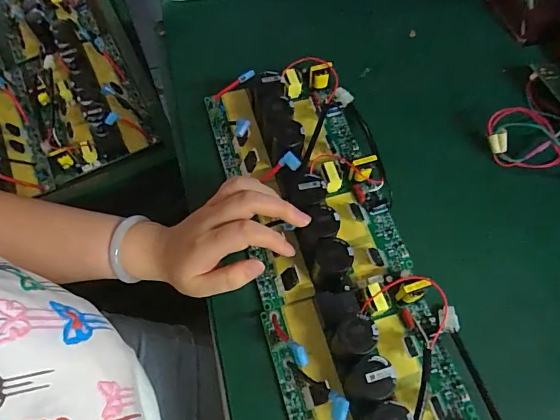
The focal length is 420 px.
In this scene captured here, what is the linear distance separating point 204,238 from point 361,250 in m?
0.145

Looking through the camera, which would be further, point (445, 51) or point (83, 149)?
point (83, 149)

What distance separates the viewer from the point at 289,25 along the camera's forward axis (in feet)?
1.698

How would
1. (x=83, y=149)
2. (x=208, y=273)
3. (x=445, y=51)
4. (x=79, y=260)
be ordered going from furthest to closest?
(x=83, y=149) > (x=445, y=51) > (x=79, y=260) > (x=208, y=273)

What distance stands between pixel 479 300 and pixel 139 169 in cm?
44.4

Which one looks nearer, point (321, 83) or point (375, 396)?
point (375, 396)

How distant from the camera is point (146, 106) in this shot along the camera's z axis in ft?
2.018

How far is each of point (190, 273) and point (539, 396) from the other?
300 millimetres

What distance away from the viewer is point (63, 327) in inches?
9.67

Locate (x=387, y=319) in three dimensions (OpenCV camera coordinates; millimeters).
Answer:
(91, 92, 351)

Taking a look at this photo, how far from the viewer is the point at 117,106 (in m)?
0.597

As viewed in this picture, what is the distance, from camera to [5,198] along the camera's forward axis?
0.379 metres

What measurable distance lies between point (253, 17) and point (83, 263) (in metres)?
0.358

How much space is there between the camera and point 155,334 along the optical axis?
0.524 m

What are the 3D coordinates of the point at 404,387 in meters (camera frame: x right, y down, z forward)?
(0.097, 0.139, 0.328)

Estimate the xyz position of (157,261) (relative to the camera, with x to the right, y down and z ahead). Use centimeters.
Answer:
(-11.0, 4.6, 37.4)

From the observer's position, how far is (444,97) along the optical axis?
47.2 centimetres

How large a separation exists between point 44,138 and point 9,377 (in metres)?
0.464

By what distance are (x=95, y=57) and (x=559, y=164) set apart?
648mm

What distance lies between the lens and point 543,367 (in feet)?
1.132

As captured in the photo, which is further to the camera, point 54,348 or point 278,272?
point 278,272

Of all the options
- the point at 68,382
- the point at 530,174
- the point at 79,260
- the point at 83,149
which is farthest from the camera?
the point at 83,149

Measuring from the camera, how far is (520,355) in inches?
13.82
